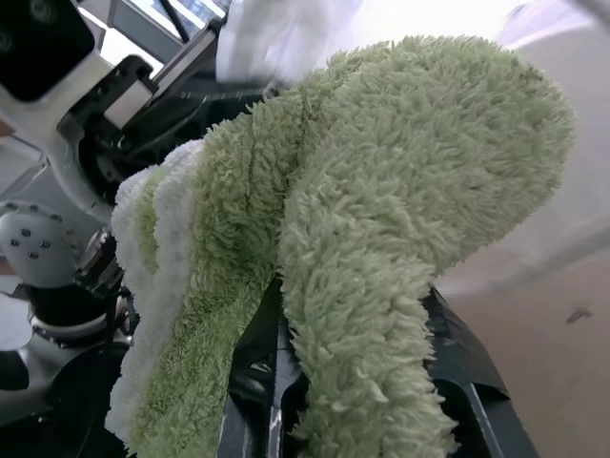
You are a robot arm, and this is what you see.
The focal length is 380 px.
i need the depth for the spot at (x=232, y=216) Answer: 8.3 cm
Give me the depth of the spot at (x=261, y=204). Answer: 8.1 cm
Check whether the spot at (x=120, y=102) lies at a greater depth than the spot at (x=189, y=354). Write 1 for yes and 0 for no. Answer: 1
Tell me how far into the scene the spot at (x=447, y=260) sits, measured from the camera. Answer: 6.4 cm
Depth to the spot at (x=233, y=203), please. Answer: 8.1 cm
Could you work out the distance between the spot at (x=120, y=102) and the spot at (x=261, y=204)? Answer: 8.5 cm
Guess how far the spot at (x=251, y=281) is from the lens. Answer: 9.1 cm
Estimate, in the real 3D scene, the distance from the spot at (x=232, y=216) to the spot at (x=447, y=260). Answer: 4.5 cm
